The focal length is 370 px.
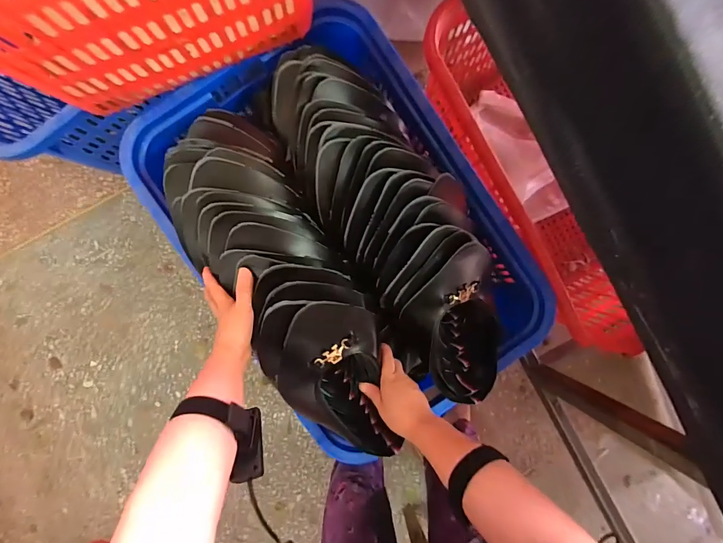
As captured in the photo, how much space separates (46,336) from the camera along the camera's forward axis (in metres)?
0.897

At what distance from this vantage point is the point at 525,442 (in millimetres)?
961

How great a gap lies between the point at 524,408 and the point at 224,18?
1023mm

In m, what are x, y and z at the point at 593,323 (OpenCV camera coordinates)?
(0.455, 0.102, 0.729)

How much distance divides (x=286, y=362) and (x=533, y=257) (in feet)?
1.422

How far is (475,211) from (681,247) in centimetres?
36.1

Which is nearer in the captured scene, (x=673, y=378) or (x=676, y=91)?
(x=676, y=91)

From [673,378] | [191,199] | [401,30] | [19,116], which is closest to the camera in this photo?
[673,378]

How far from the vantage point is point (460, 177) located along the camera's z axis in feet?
2.042

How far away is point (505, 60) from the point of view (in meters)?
0.345

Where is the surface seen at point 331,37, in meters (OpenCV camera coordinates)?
(-0.051, -0.399, 0.634)

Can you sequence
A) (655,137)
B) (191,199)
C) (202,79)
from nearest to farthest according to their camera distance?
1. (655,137)
2. (191,199)
3. (202,79)

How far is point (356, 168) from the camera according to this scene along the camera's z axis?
18.41 inches

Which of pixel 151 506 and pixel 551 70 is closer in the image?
pixel 151 506

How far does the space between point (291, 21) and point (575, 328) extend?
0.647 meters

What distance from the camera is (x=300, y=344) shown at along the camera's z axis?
0.444 m

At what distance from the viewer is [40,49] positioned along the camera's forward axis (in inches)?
15.36

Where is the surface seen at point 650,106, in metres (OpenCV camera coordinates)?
(0.199, -0.113, 0.255)

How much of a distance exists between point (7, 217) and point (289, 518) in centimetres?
100.0

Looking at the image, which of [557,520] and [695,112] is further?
[557,520]

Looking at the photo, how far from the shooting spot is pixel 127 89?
50.9cm

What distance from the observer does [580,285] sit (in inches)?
35.41

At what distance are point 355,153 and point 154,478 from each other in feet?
1.257
